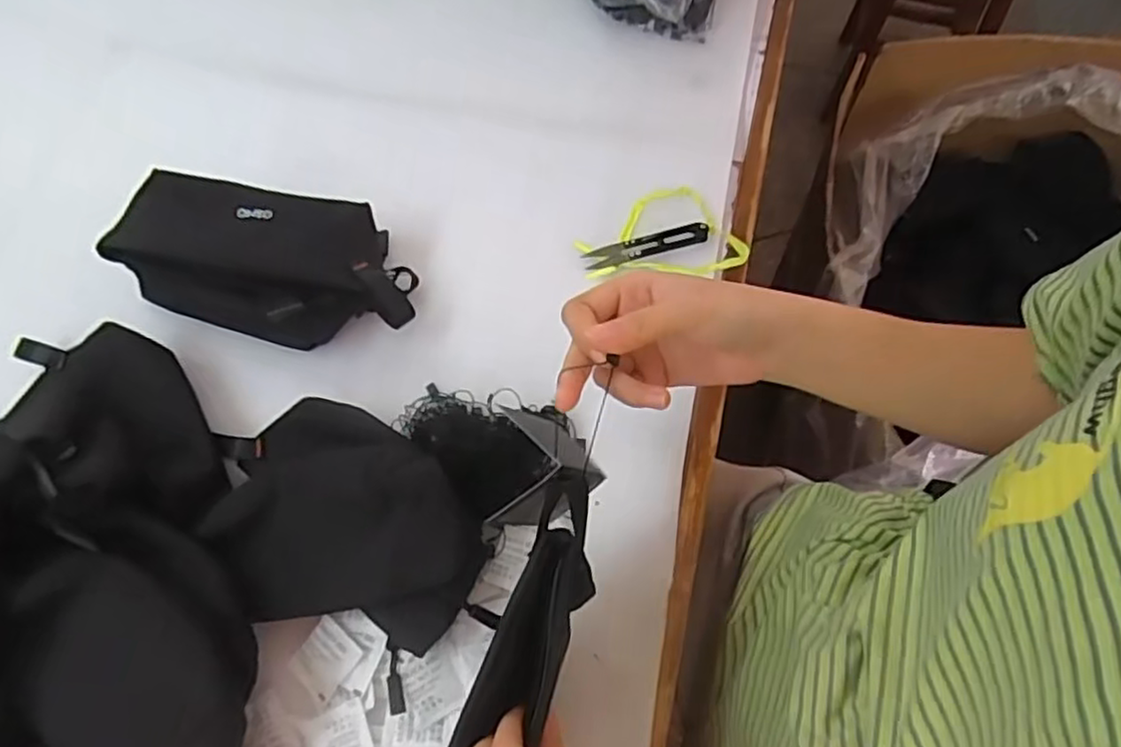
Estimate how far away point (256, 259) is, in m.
0.490
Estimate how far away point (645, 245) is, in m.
0.570
